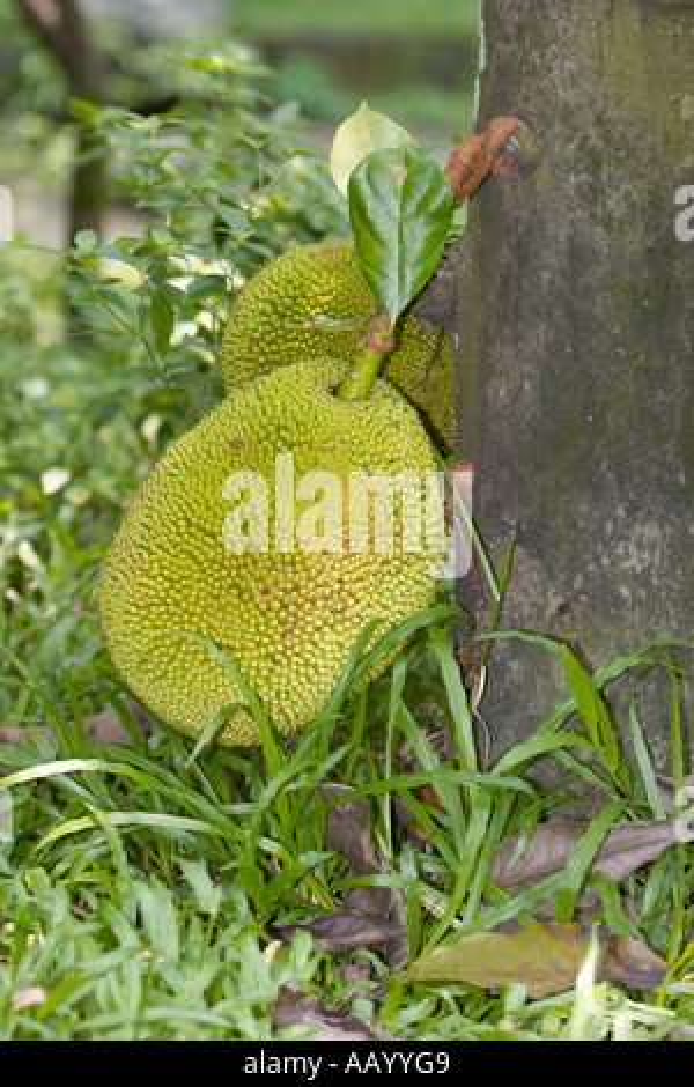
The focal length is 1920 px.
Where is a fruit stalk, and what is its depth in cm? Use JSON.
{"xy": [368, 359], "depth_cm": 166.9}
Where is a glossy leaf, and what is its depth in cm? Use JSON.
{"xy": [399, 223], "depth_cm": 162.0}
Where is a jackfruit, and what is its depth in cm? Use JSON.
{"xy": [271, 549], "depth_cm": 160.7}
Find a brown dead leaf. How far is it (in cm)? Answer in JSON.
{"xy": [540, 960], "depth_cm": 146.0}
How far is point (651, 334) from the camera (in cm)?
160.2
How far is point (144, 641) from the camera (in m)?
1.62
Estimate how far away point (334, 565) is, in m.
1.60
